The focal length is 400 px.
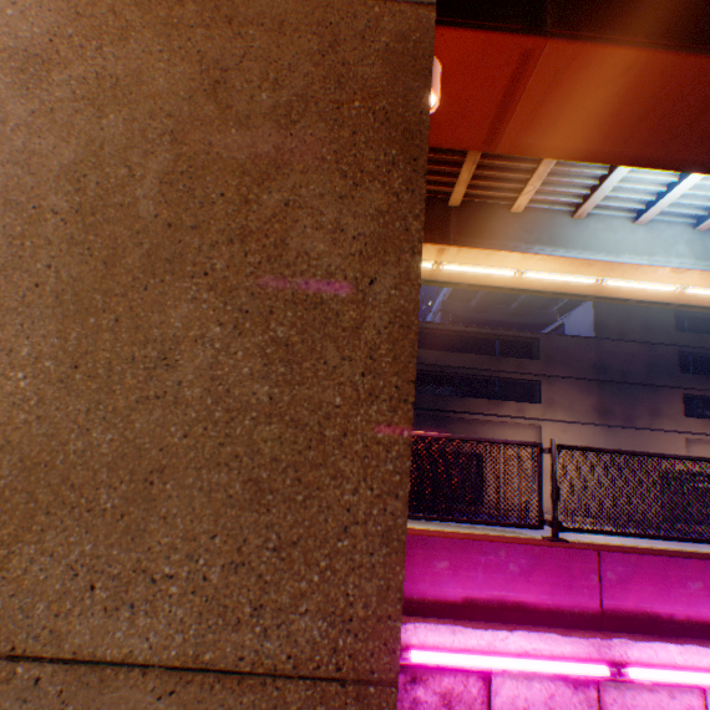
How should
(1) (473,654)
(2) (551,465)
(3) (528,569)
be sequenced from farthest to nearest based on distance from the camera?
1. (2) (551,465)
2. (3) (528,569)
3. (1) (473,654)

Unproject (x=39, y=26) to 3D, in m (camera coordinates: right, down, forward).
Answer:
(-0.74, -0.77, 0.99)

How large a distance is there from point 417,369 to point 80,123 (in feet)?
85.9

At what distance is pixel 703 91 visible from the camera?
613cm

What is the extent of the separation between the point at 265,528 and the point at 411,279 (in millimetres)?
557

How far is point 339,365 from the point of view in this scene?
0.78 m

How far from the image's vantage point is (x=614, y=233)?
11117mm

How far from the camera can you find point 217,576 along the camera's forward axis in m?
0.68

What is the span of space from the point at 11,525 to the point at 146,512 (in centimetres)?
23

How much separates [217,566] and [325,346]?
17.1 inches

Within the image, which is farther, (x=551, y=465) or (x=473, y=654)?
(x=551, y=465)

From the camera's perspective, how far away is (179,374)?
772 millimetres

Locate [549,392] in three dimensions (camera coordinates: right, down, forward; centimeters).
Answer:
(1302, 259, 2615)

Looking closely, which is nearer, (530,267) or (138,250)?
(138,250)

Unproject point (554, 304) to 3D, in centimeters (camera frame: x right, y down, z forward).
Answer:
(2648, -655, 5229)

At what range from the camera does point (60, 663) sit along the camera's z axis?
2.11 ft

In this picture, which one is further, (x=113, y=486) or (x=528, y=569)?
(x=528, y=569)

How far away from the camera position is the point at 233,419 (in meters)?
0.75

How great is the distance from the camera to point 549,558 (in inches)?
180

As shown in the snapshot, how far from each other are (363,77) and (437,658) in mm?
4932

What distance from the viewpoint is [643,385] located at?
26391 mm

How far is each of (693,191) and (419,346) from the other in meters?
18.7

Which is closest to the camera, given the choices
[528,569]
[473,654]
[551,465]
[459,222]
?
[473,654]
